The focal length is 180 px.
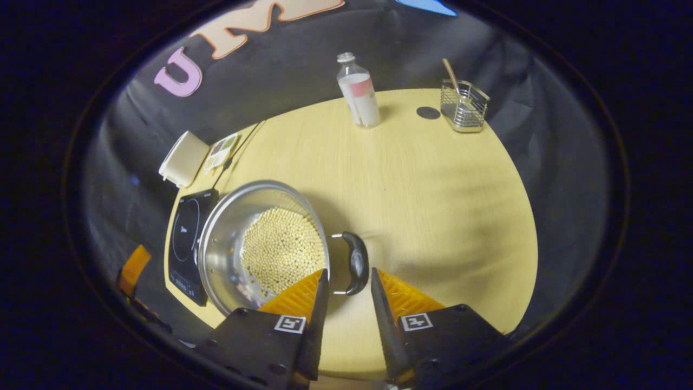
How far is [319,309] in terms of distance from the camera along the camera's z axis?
0.269 feet

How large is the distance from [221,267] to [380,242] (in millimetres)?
303

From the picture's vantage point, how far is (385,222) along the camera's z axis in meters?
0.25

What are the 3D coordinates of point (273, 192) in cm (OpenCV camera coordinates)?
(-11.4, -1.2, 25.2)

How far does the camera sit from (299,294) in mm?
98

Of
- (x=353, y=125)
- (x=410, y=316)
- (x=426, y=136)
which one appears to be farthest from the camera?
(x=353, y=125)

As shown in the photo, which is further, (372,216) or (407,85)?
(407,85)

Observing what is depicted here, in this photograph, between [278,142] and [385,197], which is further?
[278,142]

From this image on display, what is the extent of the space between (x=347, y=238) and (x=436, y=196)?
16.0 centimetres

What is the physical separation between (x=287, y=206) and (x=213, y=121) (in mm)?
531

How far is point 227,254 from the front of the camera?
269 millimetres

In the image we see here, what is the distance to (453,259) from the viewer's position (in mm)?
199

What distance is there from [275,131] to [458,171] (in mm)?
481

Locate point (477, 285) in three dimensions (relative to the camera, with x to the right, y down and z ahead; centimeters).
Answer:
(18.6, 13.9, 16.8)

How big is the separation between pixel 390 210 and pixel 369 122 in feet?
0.71

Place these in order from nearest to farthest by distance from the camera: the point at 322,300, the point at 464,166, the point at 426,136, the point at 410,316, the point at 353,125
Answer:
1. the point at 410,316
2. the point at 322,300
3. the point at 464,166
4. the point at 426,136
5. the point at 353,125

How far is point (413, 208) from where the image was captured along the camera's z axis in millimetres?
248

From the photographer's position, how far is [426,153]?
285mm

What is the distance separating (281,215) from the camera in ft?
0.96

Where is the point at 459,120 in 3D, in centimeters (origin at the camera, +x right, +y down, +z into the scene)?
(22.0, -17.5, 25.5)

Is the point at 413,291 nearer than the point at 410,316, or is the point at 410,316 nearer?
the point at 410,316

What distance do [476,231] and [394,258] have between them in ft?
0.44

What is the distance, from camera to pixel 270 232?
0.29m
